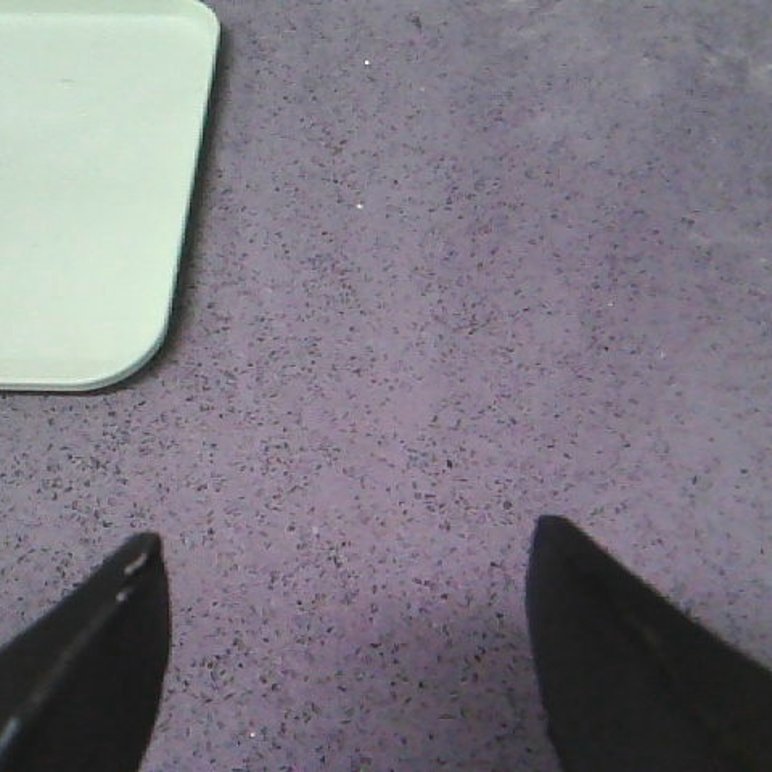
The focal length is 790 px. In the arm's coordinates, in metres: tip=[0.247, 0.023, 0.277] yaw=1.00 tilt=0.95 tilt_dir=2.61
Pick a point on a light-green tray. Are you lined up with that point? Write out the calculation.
Light-green tray: at (16, 137)
Spot straight below the gripper: (396, 761)
Gap right in the picture ≈ -0.181 m
Gap up in the picture ≈ 0.294 m
Picture right, in the arm's axes = (cos(yaw), sin(yaw)) = (cos(1.00), sin(1.00)) = (0.540, 0.841)
Picture up, in the arm's axes = (-sin(yaw), cos(yaw)) = (-0.841, 0.540)
Move = gap right · picture right + gap up · picture up = -0.181 · (0.540, 0.841) + 0.294 · (-0.841, 0.540) = (-0.345, 0.007) m
Target = tip + move = (0.247, 0.023) + (-0.345, 0.007) = (-0.098, 0.030) m
Distance to move = √((-0.345)² + 0.007²) = 0.345 m
Lined up (within 0.02 m)? 0.345 ≥ 0.02, so no
